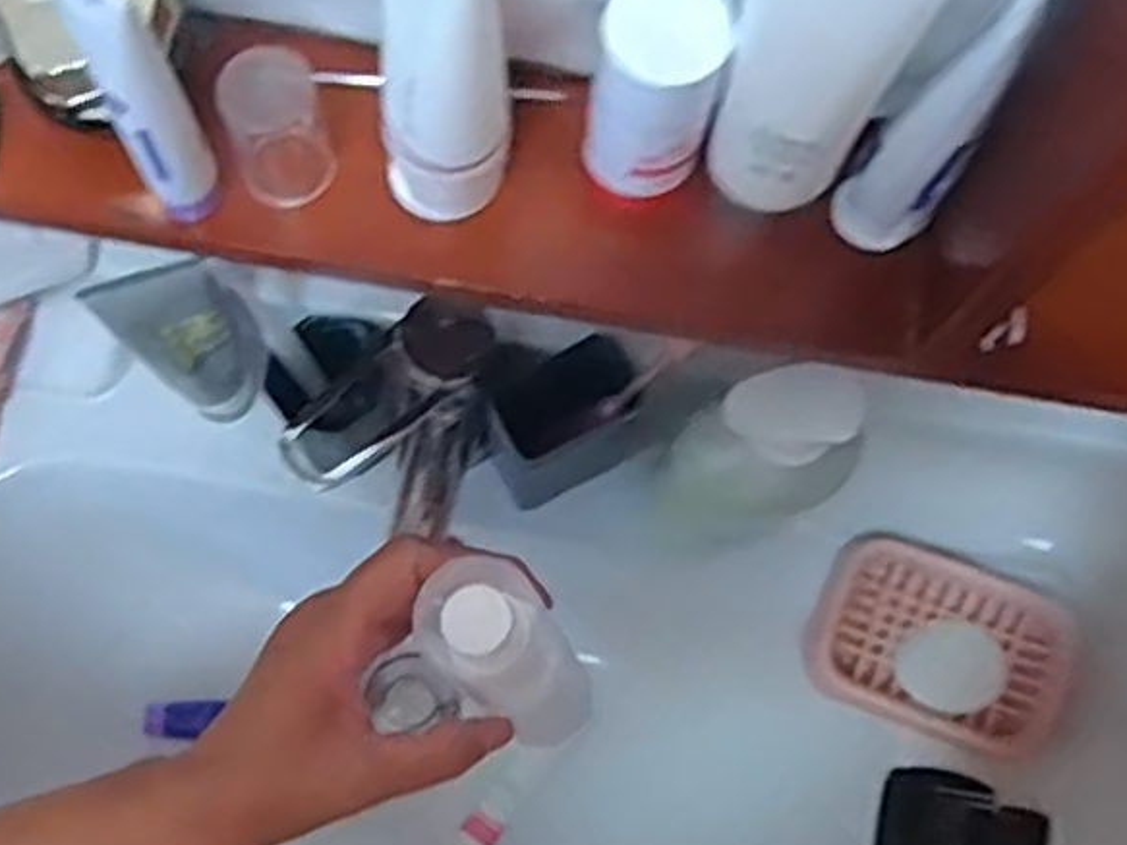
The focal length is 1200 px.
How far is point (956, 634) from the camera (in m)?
0.625
